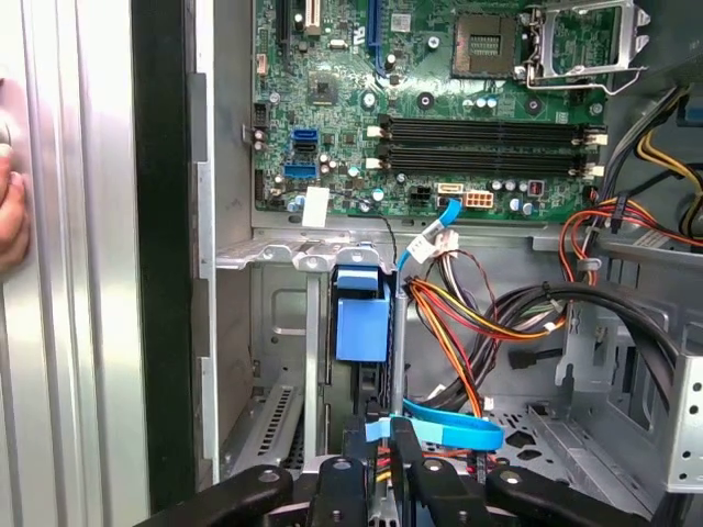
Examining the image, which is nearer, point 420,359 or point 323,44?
point 323,44

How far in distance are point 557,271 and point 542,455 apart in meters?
0.13

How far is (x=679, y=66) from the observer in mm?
249

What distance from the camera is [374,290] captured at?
179 millimetres

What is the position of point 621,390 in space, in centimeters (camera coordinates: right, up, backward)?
(20.6, -9.3, -32.9)

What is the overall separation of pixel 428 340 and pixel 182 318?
0.714 feet

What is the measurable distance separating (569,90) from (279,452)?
0.30 m

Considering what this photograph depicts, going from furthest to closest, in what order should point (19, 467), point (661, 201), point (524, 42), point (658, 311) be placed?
point (19, 467) → point (661, 201) → point (524, 42) → point (658, 311)

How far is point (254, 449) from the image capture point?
9.59 inches

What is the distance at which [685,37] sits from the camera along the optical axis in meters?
0.24

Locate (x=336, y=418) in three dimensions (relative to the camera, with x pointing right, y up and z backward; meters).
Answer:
(-0.007, -0.066, -0.191)

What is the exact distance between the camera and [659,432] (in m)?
0.24

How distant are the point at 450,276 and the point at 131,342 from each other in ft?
0.85

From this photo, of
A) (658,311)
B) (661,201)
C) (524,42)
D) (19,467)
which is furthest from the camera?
(19,467)

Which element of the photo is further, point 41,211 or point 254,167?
point 41,211

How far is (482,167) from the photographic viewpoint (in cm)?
30.1

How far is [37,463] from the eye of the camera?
36.4 cm

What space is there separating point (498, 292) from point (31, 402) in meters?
0.39

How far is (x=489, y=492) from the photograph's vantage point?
0.338ft

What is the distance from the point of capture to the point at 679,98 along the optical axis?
11.15 inches

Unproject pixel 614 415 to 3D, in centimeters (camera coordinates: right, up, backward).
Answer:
(16.9, -9.4, -27.7)

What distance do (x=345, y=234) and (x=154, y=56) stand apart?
189mm
